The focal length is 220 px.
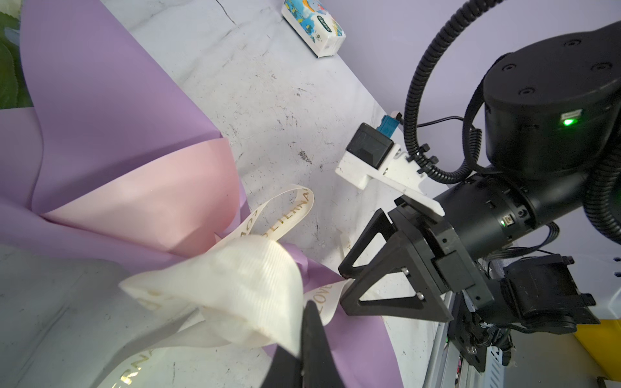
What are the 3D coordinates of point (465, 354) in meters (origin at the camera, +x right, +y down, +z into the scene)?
(0.247, 0.235, 0.336)

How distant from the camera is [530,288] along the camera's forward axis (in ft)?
1.01

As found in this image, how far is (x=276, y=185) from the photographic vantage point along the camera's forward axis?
309mm

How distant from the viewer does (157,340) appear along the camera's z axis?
7.13 inches

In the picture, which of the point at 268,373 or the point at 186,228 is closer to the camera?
the point at 268,373

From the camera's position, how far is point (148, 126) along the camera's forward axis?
0.570 feet

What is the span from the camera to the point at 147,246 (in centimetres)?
15.2

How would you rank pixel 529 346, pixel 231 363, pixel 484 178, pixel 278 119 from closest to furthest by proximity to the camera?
pixel 484 178 → pixel 231 363 → pixel 278 119 → pixel 529 346

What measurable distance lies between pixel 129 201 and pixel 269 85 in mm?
320

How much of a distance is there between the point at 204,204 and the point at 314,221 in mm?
177

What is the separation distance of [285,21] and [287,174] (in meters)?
0.42

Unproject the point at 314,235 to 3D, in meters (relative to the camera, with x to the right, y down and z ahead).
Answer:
(0.013, 0.057, 0.302)

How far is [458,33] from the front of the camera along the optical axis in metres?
0.11

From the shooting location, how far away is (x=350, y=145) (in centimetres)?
17.7

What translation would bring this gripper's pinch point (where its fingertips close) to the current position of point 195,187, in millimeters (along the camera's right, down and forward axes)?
(-78, -53, 63)

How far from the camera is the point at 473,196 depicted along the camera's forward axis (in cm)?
17.2

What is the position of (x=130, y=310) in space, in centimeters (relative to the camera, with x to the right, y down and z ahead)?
(-14.5, 9.3, 18.2)

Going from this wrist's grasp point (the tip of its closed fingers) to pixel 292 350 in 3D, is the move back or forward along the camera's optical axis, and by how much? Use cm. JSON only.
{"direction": "back", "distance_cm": 2.6}

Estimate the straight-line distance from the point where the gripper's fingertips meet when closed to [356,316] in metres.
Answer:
0.12

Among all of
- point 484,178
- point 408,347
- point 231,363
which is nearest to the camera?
point 484,178

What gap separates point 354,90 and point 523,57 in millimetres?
448

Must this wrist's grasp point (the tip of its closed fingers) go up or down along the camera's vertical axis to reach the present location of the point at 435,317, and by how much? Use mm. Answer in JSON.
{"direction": "down", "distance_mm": 37}

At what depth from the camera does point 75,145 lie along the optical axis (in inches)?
6.73

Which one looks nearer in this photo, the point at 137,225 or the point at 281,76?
the point at 137,225

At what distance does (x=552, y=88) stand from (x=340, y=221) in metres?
0.25

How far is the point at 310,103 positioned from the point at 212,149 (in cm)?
33.2

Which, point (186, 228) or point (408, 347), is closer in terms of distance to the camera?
point (186, 228)
